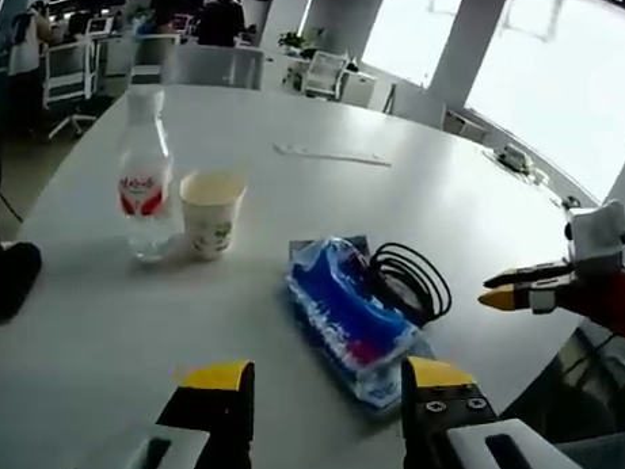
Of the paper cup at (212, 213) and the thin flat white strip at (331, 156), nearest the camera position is the paper cup.
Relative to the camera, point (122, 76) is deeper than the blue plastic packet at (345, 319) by 318 cm.
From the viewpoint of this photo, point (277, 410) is 20 cm away.
